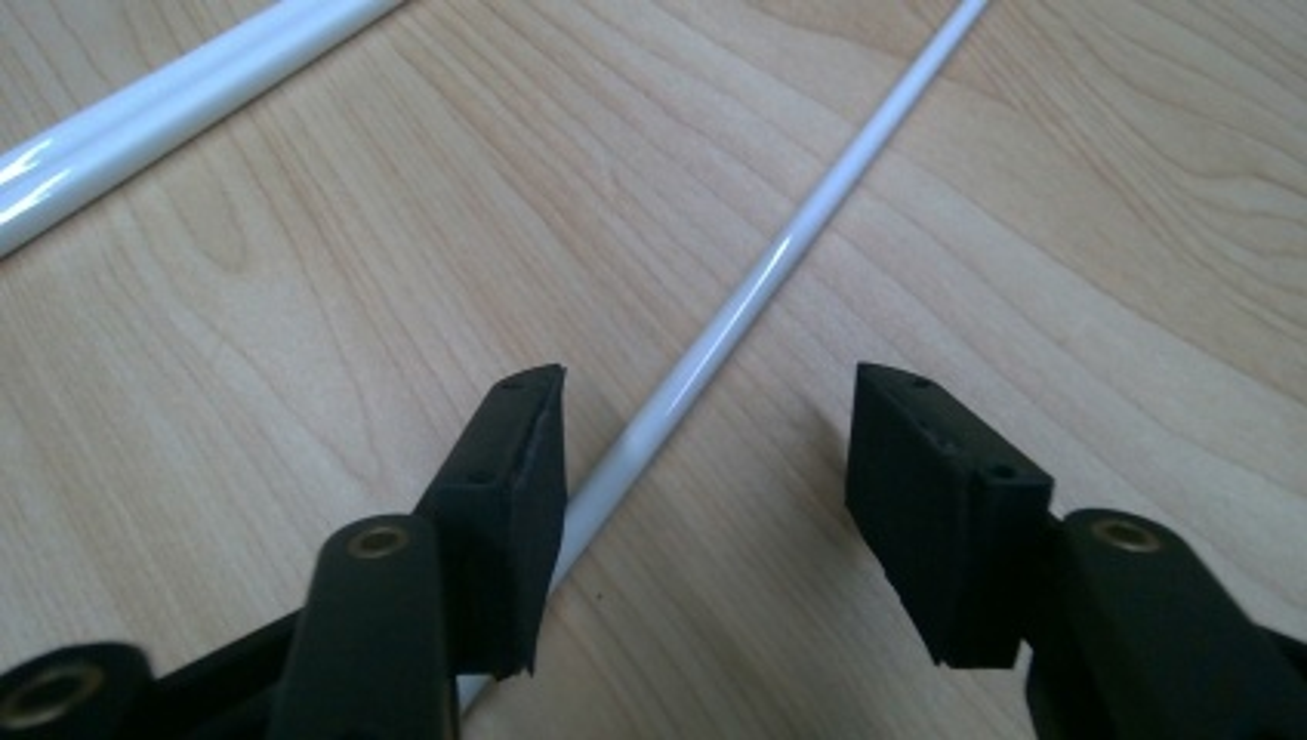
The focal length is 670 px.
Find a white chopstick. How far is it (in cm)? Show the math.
Pixel: (78, 158)
Opposite edges: (163, 68), (202, 131)
Apparent span = √((202 - 163)² + (131 - 68)²) = 74 px
Actual span ≈ 1.3 cm
Distance = focal length · actual span / apparent span = 670 · 1.3 / 74 = 11.8 cm
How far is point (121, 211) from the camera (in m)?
0.122
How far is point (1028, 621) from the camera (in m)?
0.070
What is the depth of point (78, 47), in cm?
13.0
